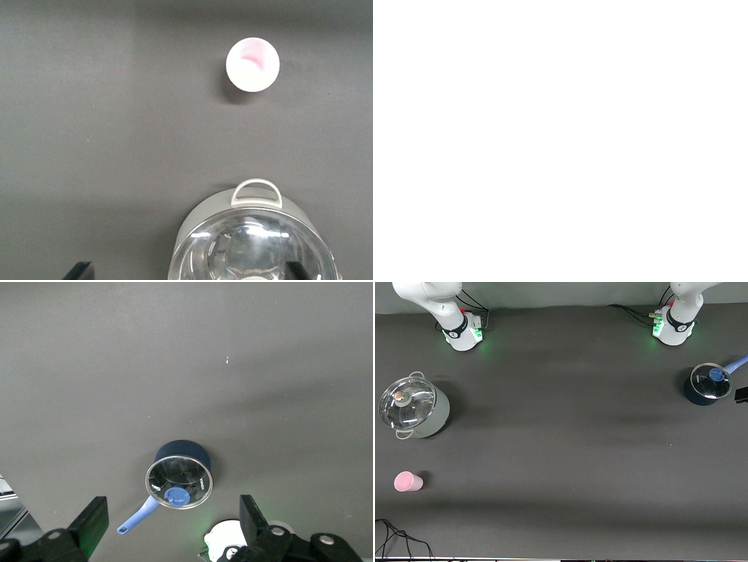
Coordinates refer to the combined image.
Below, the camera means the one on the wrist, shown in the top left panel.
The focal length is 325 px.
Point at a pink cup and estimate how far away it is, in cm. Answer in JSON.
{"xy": [253, 64], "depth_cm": 52.9}
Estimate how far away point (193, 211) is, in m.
0.54
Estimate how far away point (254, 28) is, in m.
0.54
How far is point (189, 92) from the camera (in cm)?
55.6
